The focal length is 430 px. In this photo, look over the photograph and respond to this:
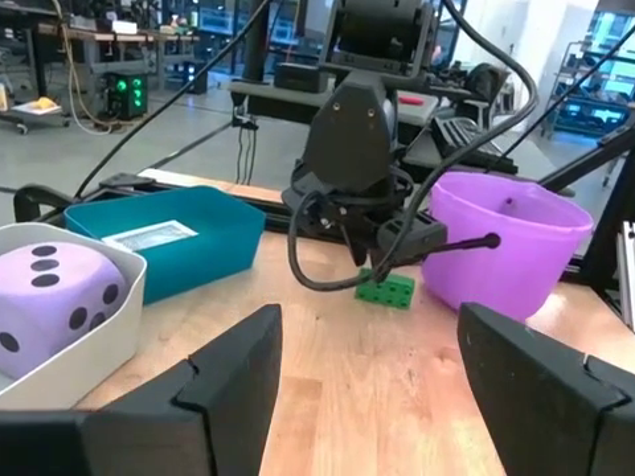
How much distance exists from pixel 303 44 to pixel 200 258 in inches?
25.74

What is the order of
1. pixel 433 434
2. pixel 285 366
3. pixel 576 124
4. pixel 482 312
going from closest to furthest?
pixel 482 312 < pixel 433 434 < pixel 285 366 < pixel 576 124

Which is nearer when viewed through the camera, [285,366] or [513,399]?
[513,399]

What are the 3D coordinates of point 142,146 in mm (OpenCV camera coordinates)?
(-1586, -832, 3909)

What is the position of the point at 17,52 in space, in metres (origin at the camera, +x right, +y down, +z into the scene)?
(-2.755, -1.710, 3.978)

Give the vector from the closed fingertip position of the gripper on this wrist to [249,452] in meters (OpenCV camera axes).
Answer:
(-0.025, 0.019, -0.031)

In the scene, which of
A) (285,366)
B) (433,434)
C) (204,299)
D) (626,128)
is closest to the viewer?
(433,434)

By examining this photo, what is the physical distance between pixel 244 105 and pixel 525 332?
104.1 cm

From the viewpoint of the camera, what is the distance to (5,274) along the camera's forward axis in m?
0.302

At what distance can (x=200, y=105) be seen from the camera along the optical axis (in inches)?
209.16

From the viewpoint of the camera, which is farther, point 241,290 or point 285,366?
point 241,290

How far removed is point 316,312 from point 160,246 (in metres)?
0.172

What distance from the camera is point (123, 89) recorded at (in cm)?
444.3

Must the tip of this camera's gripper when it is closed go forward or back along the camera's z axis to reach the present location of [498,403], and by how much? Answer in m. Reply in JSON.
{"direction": "back", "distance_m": 0.025}

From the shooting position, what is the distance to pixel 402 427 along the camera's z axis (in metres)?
0.331

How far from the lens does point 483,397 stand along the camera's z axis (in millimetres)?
91

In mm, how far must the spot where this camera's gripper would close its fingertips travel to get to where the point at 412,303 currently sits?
412

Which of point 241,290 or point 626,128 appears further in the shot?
point 626,128

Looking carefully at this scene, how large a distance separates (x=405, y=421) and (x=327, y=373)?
77 millimetres

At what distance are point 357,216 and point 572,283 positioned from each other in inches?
15.99

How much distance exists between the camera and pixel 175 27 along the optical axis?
5.158m

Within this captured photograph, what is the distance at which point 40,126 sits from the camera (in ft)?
13.332

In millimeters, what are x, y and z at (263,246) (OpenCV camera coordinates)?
(-72, 12, 584)

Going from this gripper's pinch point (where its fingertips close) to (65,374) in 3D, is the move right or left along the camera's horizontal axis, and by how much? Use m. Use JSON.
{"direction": "left", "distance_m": 0.180}

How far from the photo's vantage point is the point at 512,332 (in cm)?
8.3

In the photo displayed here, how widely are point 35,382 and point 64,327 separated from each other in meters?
0.044

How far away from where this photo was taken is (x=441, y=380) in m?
0.387
